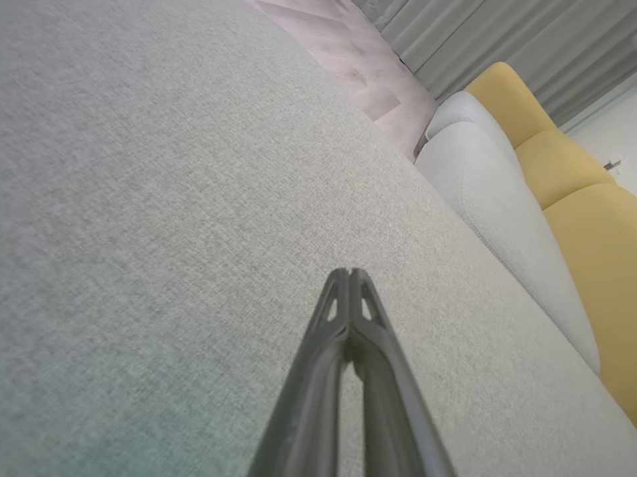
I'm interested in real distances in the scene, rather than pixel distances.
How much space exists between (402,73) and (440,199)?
289.8 cm

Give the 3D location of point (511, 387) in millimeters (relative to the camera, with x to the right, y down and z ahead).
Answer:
(149, 116, 232)

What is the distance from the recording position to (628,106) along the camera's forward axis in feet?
7.44

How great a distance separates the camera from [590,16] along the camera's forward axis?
2561 millimetres

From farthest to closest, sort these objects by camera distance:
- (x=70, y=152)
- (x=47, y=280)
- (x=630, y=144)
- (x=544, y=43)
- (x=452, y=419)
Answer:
(x=544, y=43)
(x=630, y=144)
(x=452, y=419)
(x=70, y=152)
(x=47, y=280)

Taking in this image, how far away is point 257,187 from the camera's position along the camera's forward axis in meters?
0.19

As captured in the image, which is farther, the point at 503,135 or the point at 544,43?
the point at 544,43

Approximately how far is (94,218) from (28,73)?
0.08 metres

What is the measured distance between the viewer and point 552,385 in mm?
279

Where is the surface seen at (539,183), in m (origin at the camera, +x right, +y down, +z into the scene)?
(1.229, -0.312, 1.712)

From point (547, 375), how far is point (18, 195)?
394 mm

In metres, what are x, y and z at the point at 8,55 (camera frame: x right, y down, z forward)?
(-0.134, -0.079, 0.146)

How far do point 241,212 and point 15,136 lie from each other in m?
0.09

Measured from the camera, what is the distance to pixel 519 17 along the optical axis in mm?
2773

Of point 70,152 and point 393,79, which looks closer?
point 70,152

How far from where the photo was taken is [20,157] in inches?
4.97

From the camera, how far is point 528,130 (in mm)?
2376

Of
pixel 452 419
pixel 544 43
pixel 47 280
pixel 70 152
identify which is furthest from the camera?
pixel 544 43

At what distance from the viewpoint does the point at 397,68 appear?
2.83 metres

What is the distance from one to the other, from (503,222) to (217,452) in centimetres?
70.7

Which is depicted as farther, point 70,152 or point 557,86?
point 557,86

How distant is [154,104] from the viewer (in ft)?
0.58

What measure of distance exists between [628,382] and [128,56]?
40.39 inches
